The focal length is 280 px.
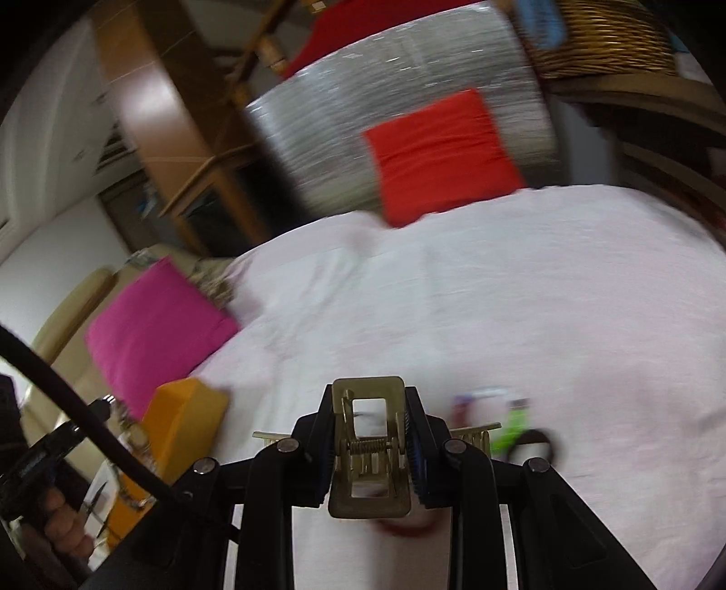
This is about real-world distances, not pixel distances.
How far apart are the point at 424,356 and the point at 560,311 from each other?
0.512 ft

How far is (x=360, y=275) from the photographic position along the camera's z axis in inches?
20.40

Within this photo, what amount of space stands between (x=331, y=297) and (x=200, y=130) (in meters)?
0.865

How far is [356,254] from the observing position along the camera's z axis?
1.895 feet

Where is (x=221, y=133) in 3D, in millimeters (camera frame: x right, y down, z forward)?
(-562, -715, 781)

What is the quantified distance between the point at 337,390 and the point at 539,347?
20.8 cm

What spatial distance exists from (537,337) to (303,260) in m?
0.519

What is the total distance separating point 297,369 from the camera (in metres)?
0.376

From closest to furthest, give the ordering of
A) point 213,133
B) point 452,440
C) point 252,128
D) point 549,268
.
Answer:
point 452,440 < point 549,268 < point 213,133 < point 252,128

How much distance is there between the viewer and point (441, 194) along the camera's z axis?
0.652 meters

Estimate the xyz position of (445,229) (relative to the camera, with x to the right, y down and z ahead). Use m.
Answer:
(0.151, -0.176, 0.509)

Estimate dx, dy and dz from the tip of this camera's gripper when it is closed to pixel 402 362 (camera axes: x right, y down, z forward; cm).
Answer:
(3.6, 0.9, 16.4)

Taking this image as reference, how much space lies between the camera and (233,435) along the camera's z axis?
1.077 ft

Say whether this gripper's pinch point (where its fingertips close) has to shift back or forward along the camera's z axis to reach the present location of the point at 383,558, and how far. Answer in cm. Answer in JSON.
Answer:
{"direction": "forward", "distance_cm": 2.0}

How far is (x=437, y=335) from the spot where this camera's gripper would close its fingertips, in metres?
0.187

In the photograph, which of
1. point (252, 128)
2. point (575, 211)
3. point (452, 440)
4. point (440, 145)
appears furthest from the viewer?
point (252, 128)

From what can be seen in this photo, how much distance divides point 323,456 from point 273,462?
17 mm

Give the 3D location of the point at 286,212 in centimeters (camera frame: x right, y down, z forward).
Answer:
(-33.0, -43.5, 104.0)

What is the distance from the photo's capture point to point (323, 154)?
0.880 metres

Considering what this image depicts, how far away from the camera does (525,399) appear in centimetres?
19.8

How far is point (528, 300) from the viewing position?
273 millimetres

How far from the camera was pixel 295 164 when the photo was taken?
92.4cm

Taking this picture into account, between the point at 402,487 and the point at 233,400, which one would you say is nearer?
the point at 402,487

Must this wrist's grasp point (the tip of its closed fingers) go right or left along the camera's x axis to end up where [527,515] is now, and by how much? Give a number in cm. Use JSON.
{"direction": "right", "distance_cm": 4.0}

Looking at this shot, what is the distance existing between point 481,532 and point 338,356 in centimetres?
31.6

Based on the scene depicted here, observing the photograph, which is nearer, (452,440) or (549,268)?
(452,440)

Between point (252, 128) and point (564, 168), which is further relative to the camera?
point (252, 128)
